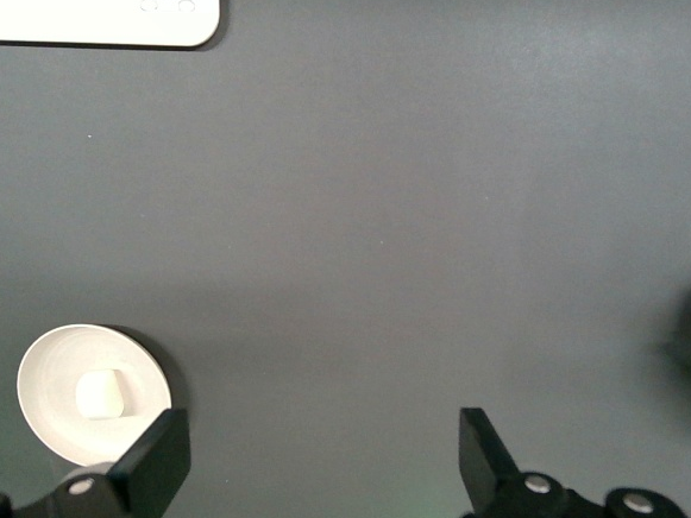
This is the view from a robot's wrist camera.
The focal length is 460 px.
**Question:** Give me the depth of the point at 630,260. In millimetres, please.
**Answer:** 511

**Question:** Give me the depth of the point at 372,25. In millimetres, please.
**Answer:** 477

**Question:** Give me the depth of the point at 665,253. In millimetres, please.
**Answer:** 506

